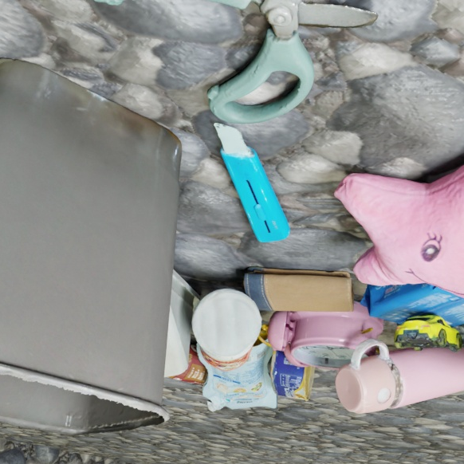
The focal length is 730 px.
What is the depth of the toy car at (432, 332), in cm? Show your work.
Opposite edges: (395, 331), (463, 333)
Actual size ≈ 7.3 cm
Apparent size = √((463 - 395)² + (333 - 331)²) = 68 px
Depth = focal length · actual size / apparent size = 730 · 7.3 / 68 = 78.4 cm
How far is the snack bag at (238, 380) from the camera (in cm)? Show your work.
Opposite edges: (202, 389), (275, 389)
Actual size ≈ 10.5 cm
Apparent size = 275 - 202 = 73 px
Depth = focal length · actual size / apparent size = 730 · 10.5 / 73 = 105.0 cm
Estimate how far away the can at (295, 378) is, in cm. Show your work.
Opposite edges: (270, 369), (313, 377)
Actual size ≈ 6.2 cm
Apparent size = √((313 - 270)² + (377 - 369)²) = 44 px
Depth = focal length · actual size / apparent size = 730 · 6.2 / 44 = 102.9 cm
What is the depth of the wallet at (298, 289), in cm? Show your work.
Opposite edges: (244, 288), (352, 290)
Actual size ≈ 11.8 cm
Apparent size = √((352 - 244)² + (290 - 288)²) = 108 px
Depth = focal length · actual size / apparent size = 730 · 11.8 / 108 = 79.8 cm
